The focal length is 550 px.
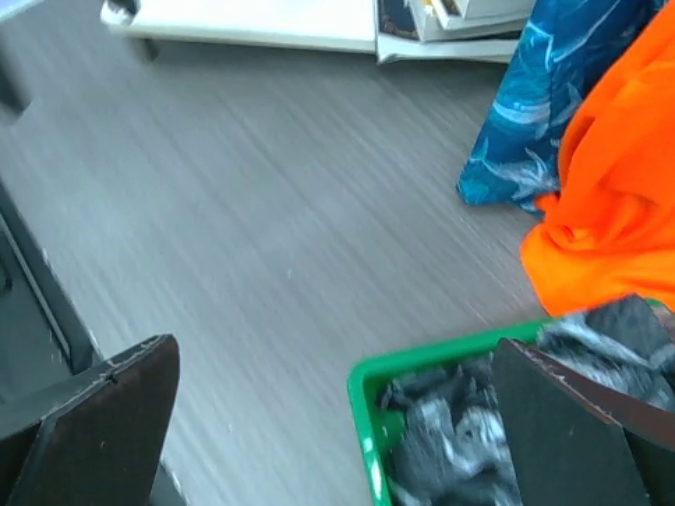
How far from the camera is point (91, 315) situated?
0.488m

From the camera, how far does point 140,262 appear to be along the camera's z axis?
50.7 cm

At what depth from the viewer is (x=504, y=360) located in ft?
0.451

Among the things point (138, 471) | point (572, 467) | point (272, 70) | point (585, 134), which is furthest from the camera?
point (272, 70)

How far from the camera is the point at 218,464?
428 millimetres

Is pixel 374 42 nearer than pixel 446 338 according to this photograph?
No

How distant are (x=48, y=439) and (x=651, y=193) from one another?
0.378 meters

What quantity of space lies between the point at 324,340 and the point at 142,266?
183 mm

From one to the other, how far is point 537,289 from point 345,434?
8.15 inches

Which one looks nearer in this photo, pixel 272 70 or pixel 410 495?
pixel 410 495

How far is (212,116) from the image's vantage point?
1.878 feet

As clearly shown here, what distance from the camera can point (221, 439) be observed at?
0.436m

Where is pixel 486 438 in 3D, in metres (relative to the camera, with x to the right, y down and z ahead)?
(0.099, 0.123, 0.355)

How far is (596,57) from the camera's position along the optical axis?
0.345 m

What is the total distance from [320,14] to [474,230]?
0.255 meters

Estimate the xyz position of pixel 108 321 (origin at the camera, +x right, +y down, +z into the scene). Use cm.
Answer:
(-20.4, 6.1, 48.5)

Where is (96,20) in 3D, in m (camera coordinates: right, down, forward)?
(-0.276, -0.267, 0.639)

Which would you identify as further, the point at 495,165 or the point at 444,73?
the point at 444,73

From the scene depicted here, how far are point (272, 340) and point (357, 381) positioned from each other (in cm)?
10.8

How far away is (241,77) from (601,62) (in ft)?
1.208

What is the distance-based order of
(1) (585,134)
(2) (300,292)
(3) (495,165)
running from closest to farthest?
(1) (585,134), (3) (495,165), (2) (300,292)

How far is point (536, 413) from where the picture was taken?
11.4 cm

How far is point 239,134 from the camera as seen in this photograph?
560 mm
